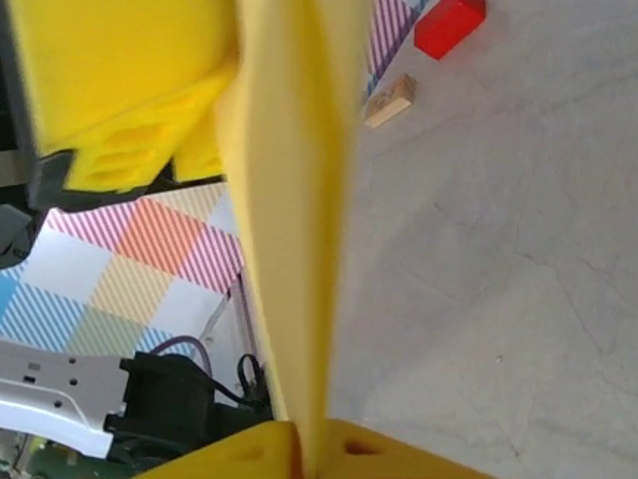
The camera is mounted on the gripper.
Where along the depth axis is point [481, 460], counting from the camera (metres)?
approximately 0.317 metres
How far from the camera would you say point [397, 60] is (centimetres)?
approximately 61.3 centimetres
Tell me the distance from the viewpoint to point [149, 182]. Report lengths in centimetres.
approximately 12.3 centimetres
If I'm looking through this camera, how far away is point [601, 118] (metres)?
approximately 0.342 metres
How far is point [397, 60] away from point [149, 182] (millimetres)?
approximately 535 millimetres
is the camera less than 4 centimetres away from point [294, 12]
no
